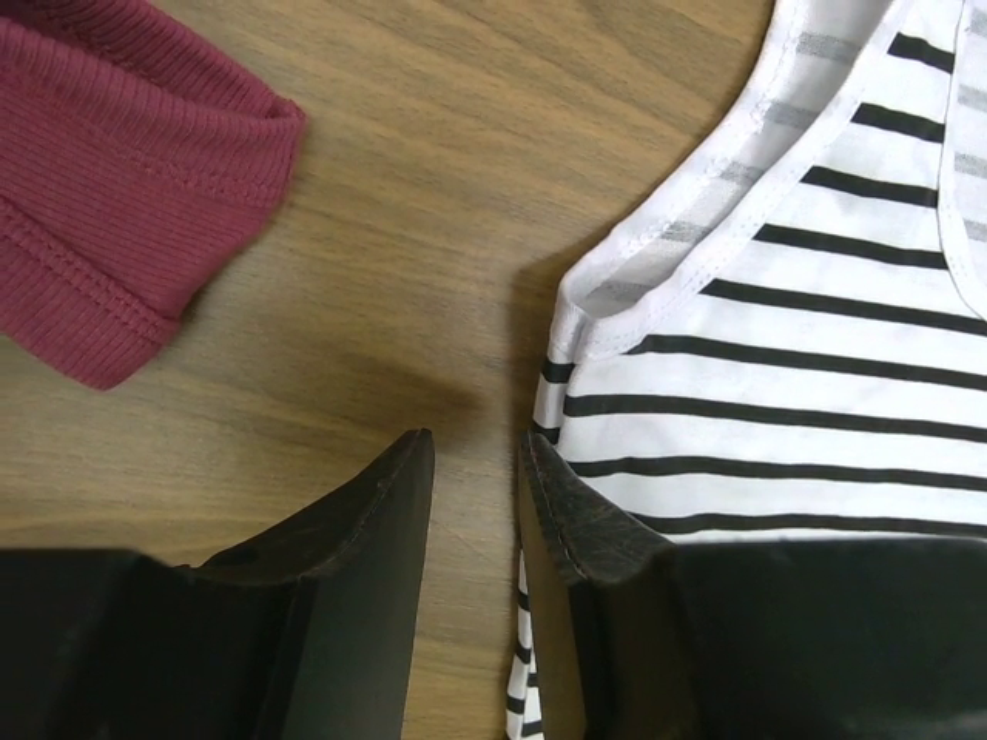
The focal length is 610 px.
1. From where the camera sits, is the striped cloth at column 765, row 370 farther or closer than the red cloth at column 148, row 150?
farther
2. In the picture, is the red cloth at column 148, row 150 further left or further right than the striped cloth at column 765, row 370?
left
